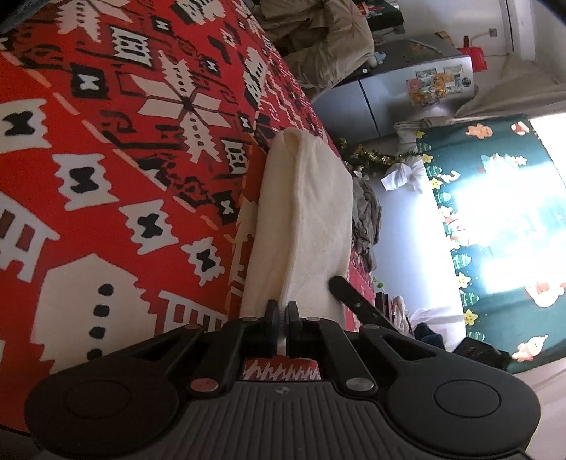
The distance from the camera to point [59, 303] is 0.07 metres.
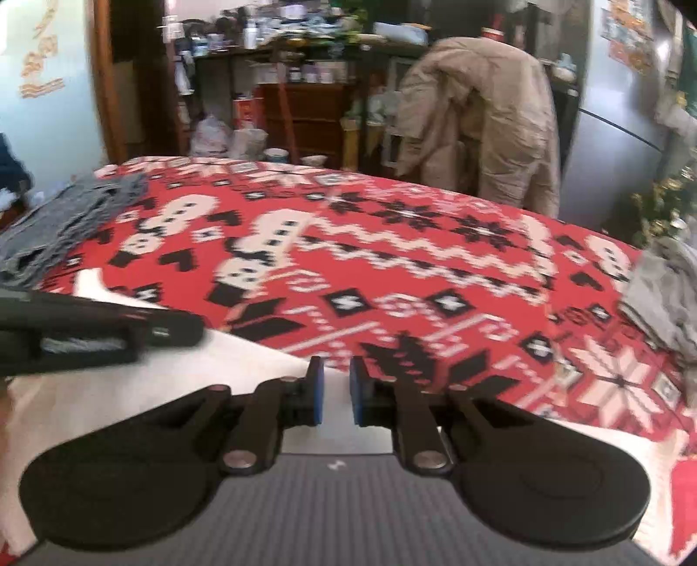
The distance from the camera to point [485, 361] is 0.19 metres.
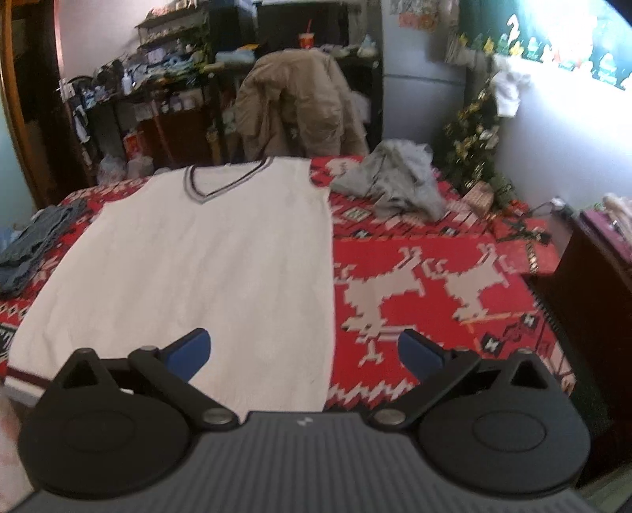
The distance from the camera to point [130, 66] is 1.56 metres.
